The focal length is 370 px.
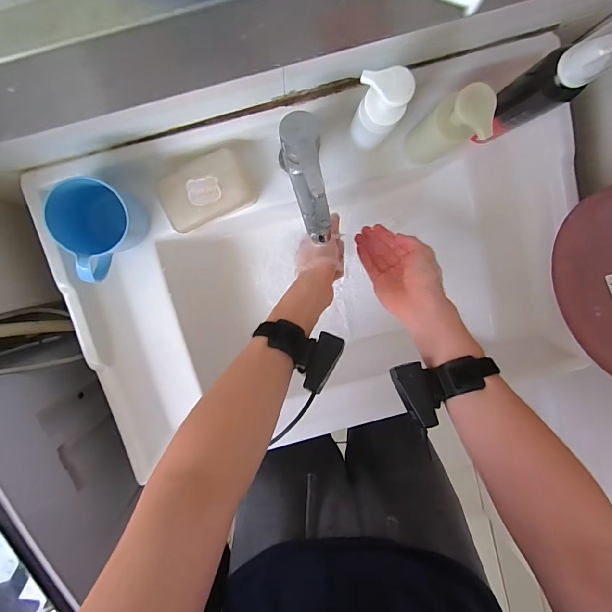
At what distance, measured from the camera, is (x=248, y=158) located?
488 mm

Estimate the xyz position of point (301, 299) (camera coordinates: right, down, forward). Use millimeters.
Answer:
(-5, -8, 448)

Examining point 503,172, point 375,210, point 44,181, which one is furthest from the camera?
point 375,210

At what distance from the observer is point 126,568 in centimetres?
24.8

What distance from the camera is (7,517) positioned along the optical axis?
410mm

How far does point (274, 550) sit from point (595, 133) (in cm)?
71.2

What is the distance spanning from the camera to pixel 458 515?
1.844 ft

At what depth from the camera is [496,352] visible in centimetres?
58.8

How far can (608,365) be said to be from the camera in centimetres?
46.6

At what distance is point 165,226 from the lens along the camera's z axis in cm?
53.3

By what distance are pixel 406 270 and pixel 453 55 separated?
27.6 centimetres

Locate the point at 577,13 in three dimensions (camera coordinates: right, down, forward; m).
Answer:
(0.335, -0.361, 0.454)

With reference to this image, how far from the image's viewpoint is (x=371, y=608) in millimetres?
370

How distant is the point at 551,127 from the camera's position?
48.4cm

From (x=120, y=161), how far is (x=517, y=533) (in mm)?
601

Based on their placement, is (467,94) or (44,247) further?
(44,247)

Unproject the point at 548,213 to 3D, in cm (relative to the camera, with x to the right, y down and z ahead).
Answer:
(34.3, -13.0, 52.0)

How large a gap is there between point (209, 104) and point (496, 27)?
36.3 centimetres

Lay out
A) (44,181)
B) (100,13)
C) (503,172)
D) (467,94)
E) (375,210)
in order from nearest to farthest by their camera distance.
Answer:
1. (100,13)
2. (467,94)
3. (44,181)
4. (503,172)
5. (375,210)

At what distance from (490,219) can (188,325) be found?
0.483m

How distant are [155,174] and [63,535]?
1.577 feet

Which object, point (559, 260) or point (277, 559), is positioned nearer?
point (277, 559)

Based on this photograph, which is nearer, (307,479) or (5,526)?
(5,526)
